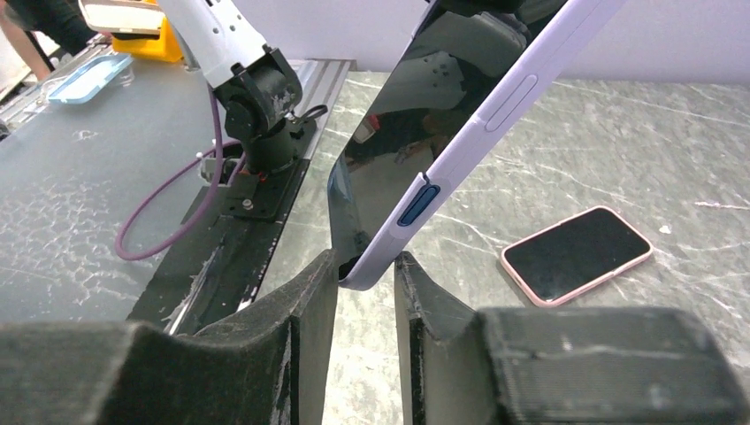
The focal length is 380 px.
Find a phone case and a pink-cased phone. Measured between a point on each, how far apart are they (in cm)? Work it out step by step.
Phone case: pixel (555, 57), depth ~ 9.3 cm
Pink-cased phone: pixel (613, 274), depth ~ 38.2 cm
Offset across the image ~ 21.5 cm
Depth offset = 38.2 - 9.3 = 28.9 cm
Straight-line distance = sqrt(offset across the image**2 + depth offset**2) = sqrt(21.5**2 + 28.9**2) = 36.0 cm
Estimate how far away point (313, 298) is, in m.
0.10
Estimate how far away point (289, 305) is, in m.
0.09
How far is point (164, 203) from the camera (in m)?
0.49
